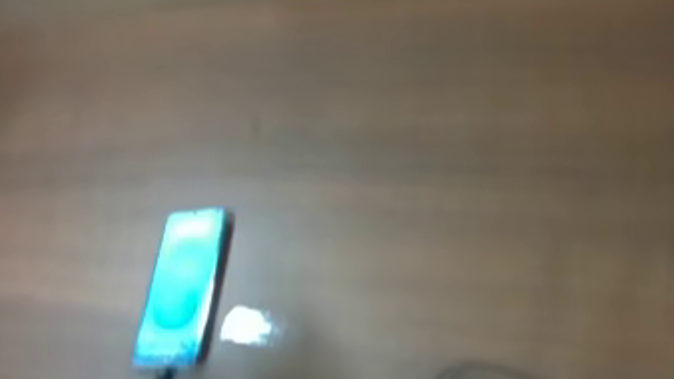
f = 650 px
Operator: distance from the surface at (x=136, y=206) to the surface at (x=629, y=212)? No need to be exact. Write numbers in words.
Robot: Forty-eight centimetres
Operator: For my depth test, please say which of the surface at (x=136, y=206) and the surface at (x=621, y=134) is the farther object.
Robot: The surface at (x=136, y=206)
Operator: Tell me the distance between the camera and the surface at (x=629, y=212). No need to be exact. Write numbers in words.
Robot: Forty-eight centimetres
